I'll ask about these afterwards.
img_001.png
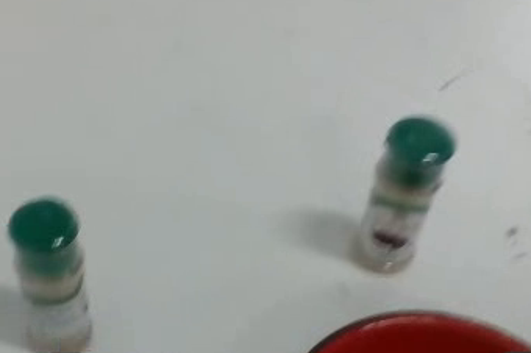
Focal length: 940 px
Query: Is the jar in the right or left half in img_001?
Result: right
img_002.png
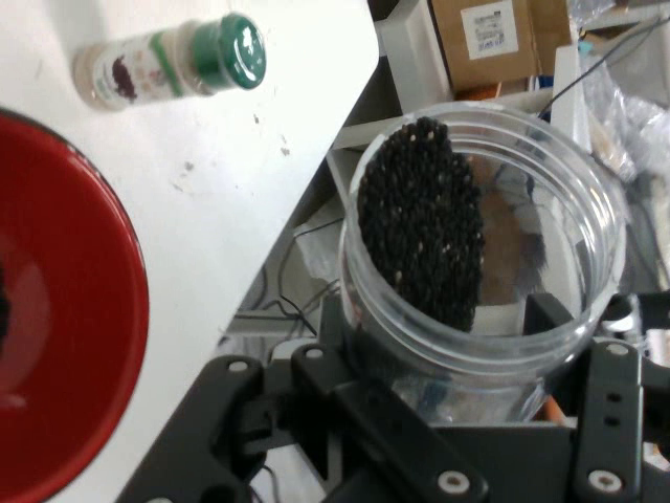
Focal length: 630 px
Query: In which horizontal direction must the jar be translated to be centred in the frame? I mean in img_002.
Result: right
